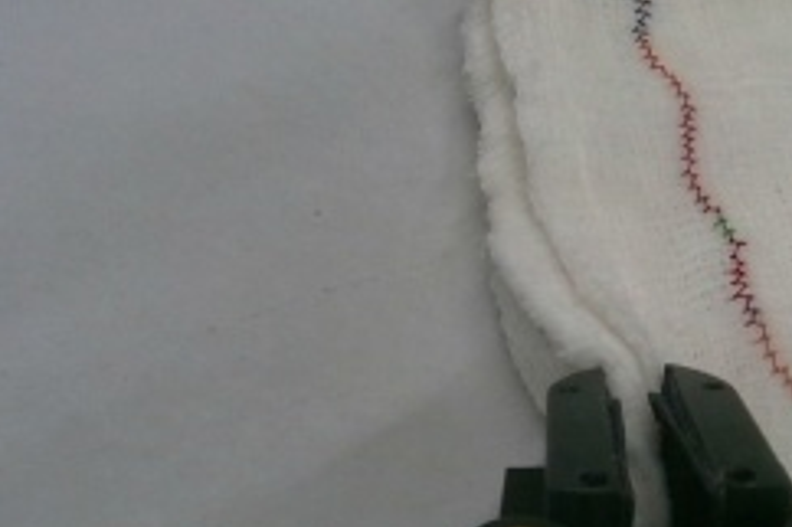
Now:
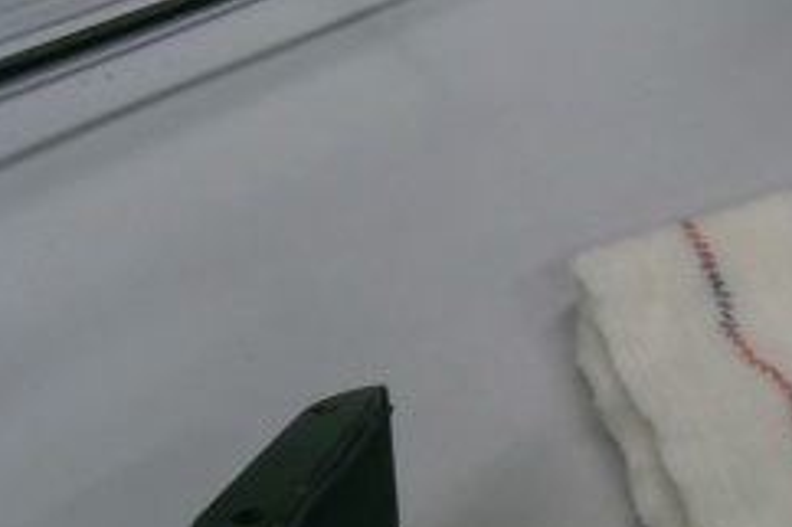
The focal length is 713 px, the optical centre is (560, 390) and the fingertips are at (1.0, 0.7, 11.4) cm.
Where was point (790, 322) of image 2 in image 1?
[710, 43]
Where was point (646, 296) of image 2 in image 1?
out of view
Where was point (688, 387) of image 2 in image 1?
[570, 64]
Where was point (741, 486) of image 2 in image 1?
[598, 166]
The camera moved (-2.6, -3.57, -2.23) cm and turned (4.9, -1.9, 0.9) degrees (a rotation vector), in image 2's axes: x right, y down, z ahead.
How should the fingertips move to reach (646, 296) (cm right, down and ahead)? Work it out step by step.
Match in image 1: out of view, so can't triangulate
Depth by eye ≈ 16.0 cm
Right of the camera = (x - centre x) · depth / focal length = (646 - 560) · 16.0 / 713 = 1.9 cm
Down from the camera = (y - centre y) · depth / focal length = (296 - 390) · 16.0 / 713 = -2.1 cm
Offset = (right, down, depth) - fingertips = (1.9, -2.1, 16.0) - (1.0, 0.7, 11.4) = (0.9, -2.8, 4.6) cm
If I closed now, would that point be between the fingertips? no
